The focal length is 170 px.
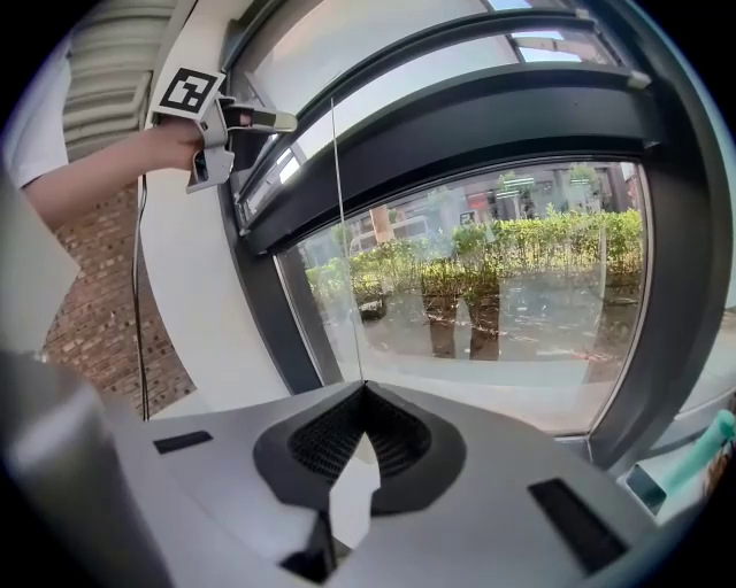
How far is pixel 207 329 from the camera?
1.242 feet

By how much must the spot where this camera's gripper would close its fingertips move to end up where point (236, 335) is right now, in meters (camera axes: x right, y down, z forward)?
(-0.378, 0.064, 0.337)

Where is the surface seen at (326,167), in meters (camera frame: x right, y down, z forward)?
(-0.061, -0.198, 0.227)

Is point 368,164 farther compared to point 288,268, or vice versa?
point 288,268

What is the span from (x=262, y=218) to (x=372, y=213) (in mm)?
259

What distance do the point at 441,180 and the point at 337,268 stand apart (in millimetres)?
322

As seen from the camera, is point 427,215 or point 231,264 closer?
point 427,215

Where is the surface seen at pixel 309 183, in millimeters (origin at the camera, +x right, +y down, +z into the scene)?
(-94, -191, 255)

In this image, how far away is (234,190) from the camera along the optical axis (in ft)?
1.271

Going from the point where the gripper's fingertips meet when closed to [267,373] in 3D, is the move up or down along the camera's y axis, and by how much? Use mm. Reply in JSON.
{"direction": "down", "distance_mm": 205}

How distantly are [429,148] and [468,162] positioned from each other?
0.056 m

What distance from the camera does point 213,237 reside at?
39.7 centimetres

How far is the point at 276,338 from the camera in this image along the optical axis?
1.720 ft

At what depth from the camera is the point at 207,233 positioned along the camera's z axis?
0.382 metres

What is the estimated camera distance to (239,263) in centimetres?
44.1

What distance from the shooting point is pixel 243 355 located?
0.453 m

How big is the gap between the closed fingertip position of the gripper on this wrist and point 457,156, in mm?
243

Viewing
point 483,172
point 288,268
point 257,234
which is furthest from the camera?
point 288,268

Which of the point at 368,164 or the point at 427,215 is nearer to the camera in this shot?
the point at 368,164

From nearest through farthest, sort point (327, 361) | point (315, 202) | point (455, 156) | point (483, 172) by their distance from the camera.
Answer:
point (455, 156)
point (483, 172)
point (315, 202)
point (327, 361)

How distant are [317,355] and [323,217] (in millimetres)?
490

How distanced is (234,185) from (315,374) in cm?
69.5

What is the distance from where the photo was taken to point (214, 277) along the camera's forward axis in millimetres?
403

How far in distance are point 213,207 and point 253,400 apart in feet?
2.013

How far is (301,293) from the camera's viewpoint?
579 millimetres

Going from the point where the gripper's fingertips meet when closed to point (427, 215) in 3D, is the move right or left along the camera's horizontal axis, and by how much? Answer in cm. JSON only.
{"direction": "right", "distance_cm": 12.0}

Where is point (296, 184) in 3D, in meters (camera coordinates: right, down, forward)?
(-0.123, -0.199, 0.265)
